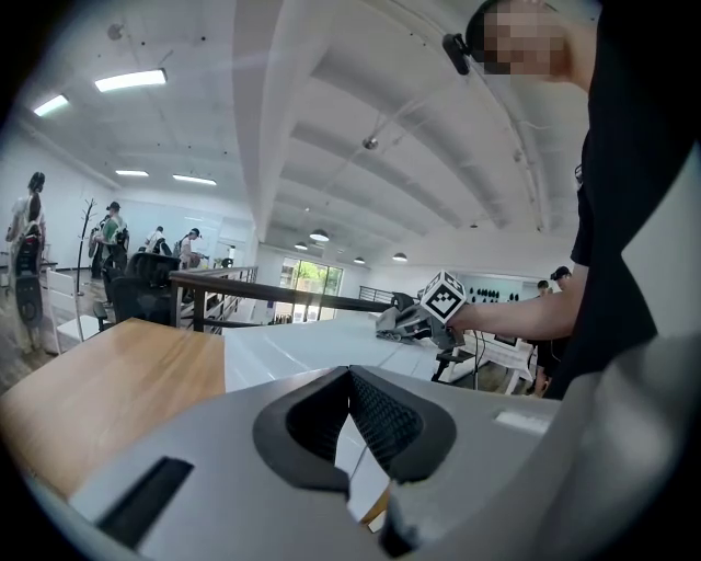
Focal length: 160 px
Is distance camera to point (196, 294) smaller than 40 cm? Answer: No
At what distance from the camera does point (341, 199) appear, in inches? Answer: 174.4 in
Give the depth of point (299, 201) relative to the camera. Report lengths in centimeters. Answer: 482.3 cm
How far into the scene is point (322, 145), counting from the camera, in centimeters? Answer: 259.5 cm
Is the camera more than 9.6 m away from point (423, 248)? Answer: No
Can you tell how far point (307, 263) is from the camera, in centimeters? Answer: 582.8 cm
